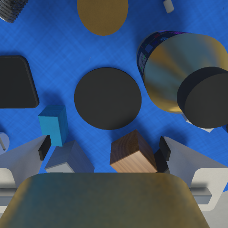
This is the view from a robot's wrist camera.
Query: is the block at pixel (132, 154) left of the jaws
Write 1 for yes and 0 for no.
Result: 0
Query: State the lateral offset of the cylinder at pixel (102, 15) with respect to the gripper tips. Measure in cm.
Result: left: 0.1 cm
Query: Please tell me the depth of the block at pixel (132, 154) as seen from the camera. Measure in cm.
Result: about 21.2 cm
